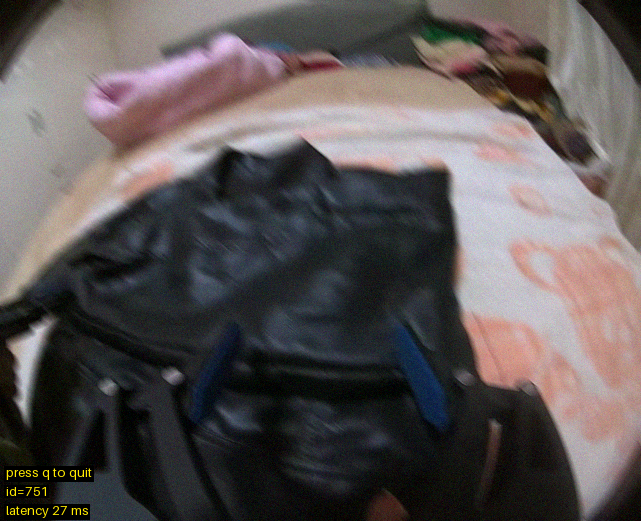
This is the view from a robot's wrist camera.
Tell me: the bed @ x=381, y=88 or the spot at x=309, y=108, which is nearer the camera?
The spot at x=309, y=108.
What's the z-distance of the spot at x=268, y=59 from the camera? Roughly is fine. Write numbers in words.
Eight hundred forty-one millimetres.
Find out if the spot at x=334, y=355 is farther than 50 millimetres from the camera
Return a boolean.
True
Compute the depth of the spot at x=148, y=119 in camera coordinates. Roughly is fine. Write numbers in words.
Six hundred sixty-three millimetres.
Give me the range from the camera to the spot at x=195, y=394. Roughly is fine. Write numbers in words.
Sixty-four millimetres.
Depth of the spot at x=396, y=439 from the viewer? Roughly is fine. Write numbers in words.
Ninety-seven millimetres.
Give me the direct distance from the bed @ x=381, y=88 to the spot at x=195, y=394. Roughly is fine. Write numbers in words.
Eight hundred seventy-six millimetres.
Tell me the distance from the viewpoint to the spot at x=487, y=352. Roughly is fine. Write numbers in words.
One hundred twenty-seven millimetres.
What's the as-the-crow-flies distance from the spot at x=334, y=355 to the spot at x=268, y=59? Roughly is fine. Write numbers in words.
One thousand two hundred fifty-four millimetres.
